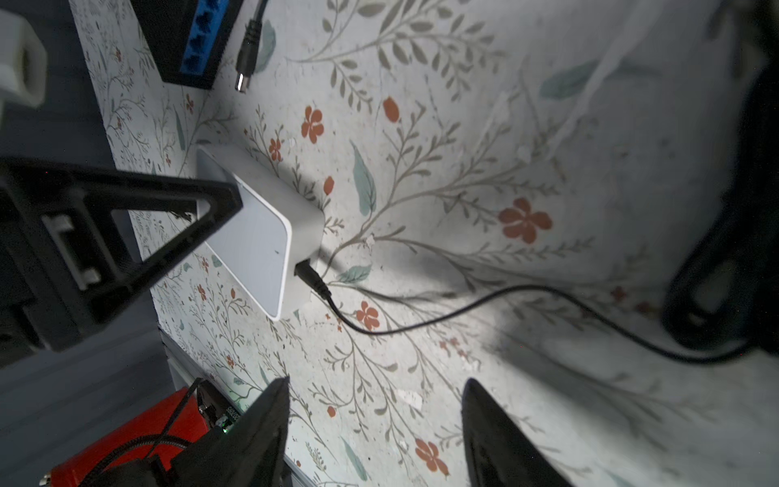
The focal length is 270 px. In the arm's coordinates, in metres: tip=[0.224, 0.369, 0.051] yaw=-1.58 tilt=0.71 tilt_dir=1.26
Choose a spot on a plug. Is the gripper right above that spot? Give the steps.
Plug: at (250, 48)
Where the gripper would land: (427, 337)
Offset right in the image ≈ -0.106 m
Offset up in the image ≈ 0.127 m
Image right, in the arm's axes = (cos(yaw), sin(yaw)) = (cos(-1.58), sin(-1.58)) = (-0.009, -1.000)
Image up, in the arm's axes = (-sin(yaw), cos(yaw)) = (1.000, -0.009)
Move = offset right * image right + offset up * image up = -0.106 * (-0.009, -1.000) + 0.127 * (1.000, -0.009) = (0.128, 0.105) m
New position = tip + move = (0.224, 0.369) + (0.128, 0.105) = (0.352, 0.474) m
Distance to move = sqrt(0.128^2 + 0.105^2) = 0.166 m
Lined up (within 0.02 m)? 0.166 >= 0.02, so no
